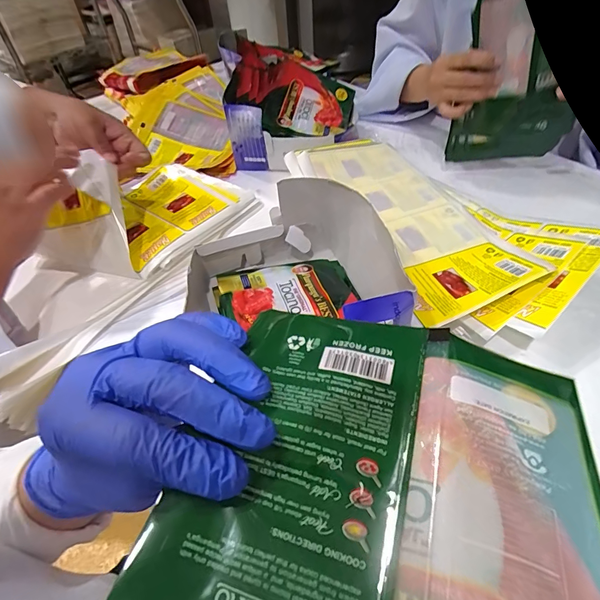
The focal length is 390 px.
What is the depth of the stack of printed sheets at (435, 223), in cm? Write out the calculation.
Edges: (293, 153), (495, 300)
True span ≈ 32.2 cm
Span in the image = √((495 - 293)² + (300 - 153)²) = 250 px
Depth = focal length × true span / span in the image = 390 × 32.2 / 250 = 50.2 cm
